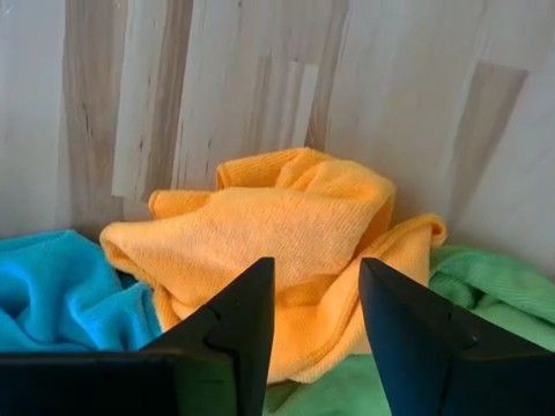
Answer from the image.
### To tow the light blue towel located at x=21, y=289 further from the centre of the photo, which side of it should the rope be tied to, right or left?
Left

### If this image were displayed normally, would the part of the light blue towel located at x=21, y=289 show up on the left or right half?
Left

